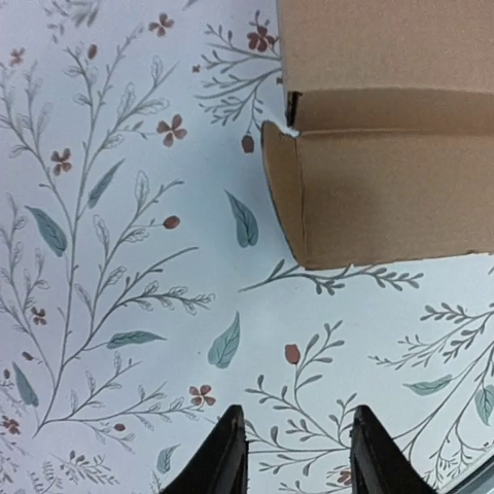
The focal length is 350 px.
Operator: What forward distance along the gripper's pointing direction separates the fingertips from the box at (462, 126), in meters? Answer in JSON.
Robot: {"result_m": 0.082}
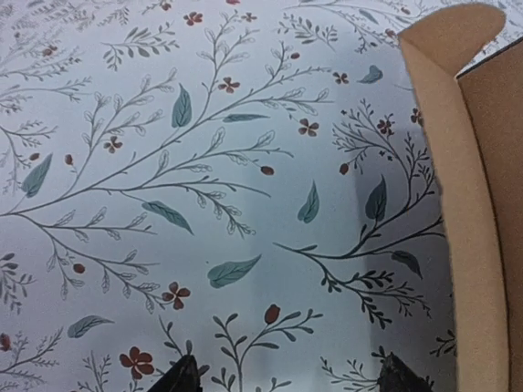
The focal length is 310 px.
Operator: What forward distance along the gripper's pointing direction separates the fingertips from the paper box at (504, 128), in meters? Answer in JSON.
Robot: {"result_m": 0.080}
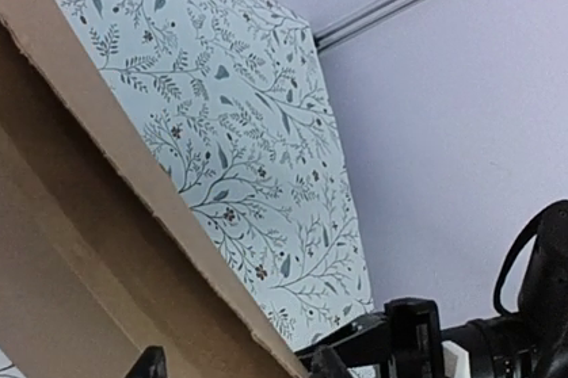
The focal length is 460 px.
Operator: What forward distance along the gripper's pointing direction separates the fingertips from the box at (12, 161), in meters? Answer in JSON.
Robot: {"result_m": 0.080}
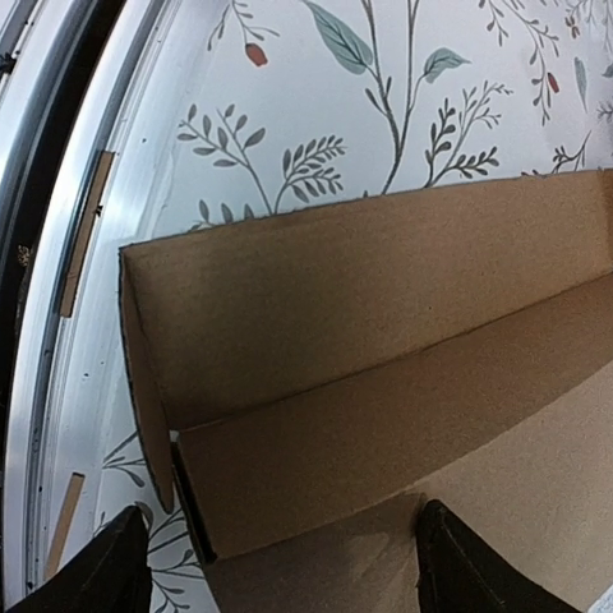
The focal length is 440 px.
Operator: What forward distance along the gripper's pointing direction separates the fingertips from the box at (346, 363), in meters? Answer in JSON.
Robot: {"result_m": 0.056}
